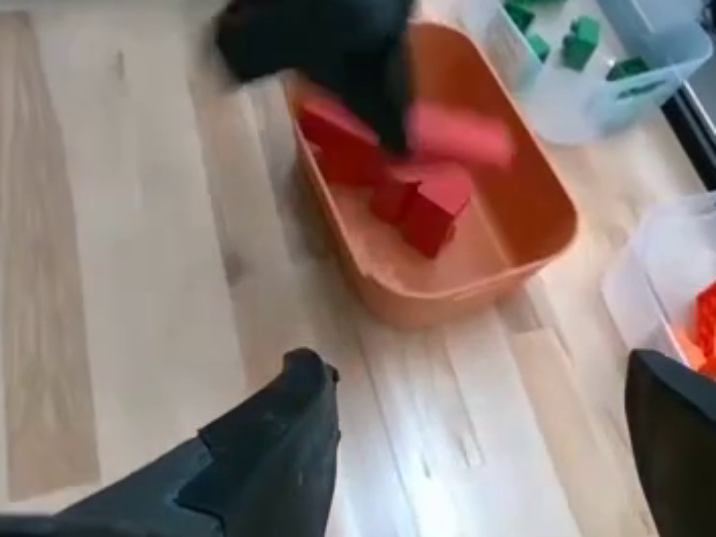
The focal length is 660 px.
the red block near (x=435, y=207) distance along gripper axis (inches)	12.6
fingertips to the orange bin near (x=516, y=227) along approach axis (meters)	0.362
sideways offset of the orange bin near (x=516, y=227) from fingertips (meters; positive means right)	+0.063
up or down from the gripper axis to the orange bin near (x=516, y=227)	down
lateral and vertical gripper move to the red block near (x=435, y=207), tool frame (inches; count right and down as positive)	+0.1, +2.2
